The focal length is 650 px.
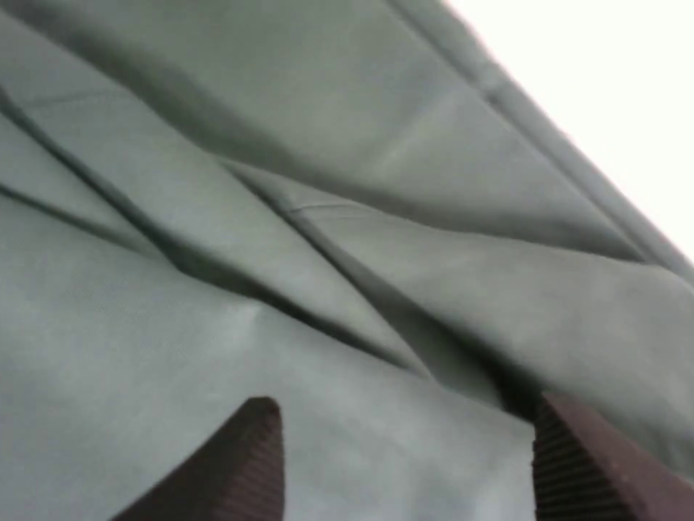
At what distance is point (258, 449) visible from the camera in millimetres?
100

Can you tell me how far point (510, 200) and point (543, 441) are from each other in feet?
0.420

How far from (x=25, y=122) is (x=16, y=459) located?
0.115m

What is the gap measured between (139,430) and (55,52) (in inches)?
5.31

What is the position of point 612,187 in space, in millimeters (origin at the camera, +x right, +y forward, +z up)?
(89, 216, 25)

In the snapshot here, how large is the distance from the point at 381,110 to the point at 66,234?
0.378 ft

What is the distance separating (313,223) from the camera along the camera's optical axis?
225 millimetres

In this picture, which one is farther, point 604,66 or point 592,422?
point 604,66

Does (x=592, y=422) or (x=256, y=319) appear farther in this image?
(x=256, y=319)

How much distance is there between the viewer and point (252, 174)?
22.9cm

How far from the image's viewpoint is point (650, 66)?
21.7 cm

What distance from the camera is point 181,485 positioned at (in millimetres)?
86

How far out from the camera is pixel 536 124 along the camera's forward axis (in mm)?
220

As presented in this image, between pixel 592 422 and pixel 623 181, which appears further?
pixel 623 181

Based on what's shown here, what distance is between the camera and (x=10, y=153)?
0.236 meters

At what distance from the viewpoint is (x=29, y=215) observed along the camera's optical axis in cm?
23.1

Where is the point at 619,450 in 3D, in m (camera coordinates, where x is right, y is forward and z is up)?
(0.038, 0.090, -0.027)

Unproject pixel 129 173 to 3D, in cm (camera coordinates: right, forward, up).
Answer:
(-7.4, 23.0, 3.0)

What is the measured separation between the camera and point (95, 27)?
24.0 cm

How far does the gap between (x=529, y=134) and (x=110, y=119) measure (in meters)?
0.144
